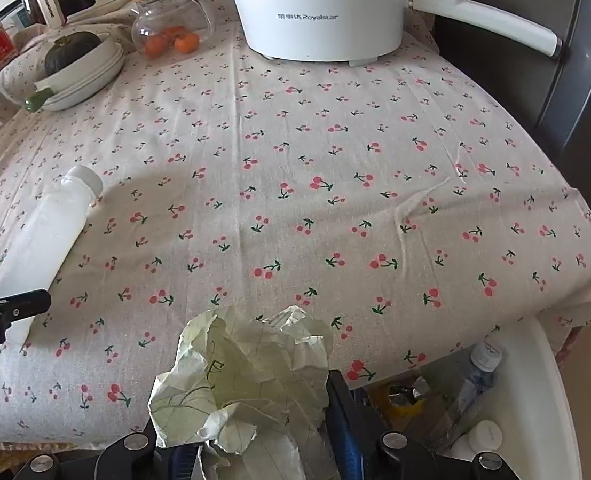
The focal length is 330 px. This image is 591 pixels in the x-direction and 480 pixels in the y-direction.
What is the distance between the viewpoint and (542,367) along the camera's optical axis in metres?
0.212

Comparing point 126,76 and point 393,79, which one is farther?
point 126,76

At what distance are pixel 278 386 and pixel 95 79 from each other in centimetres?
52.4

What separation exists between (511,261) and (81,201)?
0.339m

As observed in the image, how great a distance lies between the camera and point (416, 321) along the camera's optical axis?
0.611 ft

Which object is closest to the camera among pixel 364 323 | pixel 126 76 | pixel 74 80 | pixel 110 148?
pixel 364 323

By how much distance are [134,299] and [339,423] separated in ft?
0.596

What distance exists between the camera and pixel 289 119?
0.310 m

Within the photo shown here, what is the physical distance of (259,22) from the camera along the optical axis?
13.04 inches

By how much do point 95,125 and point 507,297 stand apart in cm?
48.0

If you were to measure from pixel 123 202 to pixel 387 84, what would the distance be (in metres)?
0.304

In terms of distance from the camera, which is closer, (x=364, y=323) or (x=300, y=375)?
(x=300, y=375)

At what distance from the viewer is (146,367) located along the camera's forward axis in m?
0.181

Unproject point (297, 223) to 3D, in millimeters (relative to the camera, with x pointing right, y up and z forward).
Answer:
(2, 12, 233)

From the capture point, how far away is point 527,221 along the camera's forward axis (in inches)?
8.72

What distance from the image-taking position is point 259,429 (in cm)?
7.4

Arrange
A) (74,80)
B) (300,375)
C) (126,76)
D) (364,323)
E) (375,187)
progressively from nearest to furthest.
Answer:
(300,375) → (364,323) → (375,187) → (74,80) → (126,76)

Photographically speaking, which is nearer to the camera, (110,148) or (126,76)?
(110,148)

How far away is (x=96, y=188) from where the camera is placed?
0.248 m

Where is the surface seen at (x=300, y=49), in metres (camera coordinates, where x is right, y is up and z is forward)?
(0.010, 0.226, 0.343)

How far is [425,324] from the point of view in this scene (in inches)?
7.26

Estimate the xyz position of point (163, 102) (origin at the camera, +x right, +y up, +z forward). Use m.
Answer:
(-0.158, 0.178, 0.364)

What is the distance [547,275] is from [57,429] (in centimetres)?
38.3
